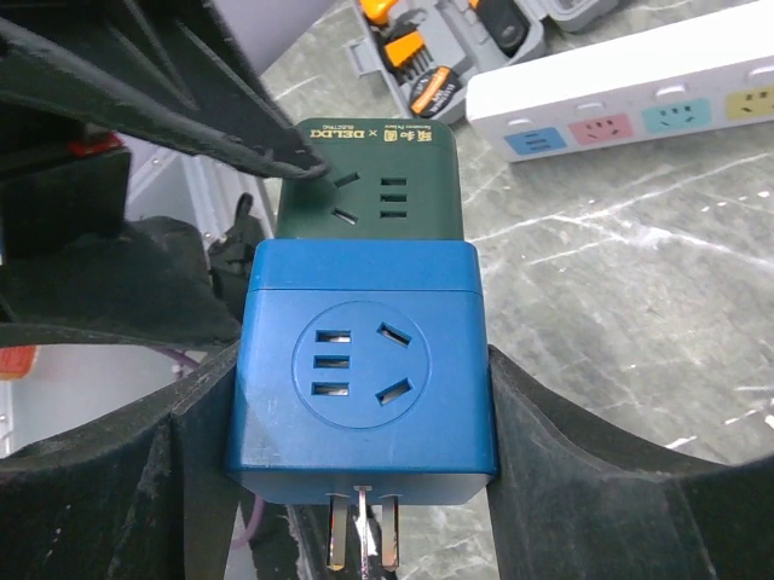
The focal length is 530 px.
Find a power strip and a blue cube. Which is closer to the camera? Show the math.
Power strip: at (767, 61), depth ≈ 25.0 cm
Blue cube: at (364, 387), depth ≈ 11.6 cm
Comparison: 11.6 < 25.0
Closer: blue cube
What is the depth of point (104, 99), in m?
0.12
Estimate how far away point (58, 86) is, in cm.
11.8
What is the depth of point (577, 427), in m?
0.09
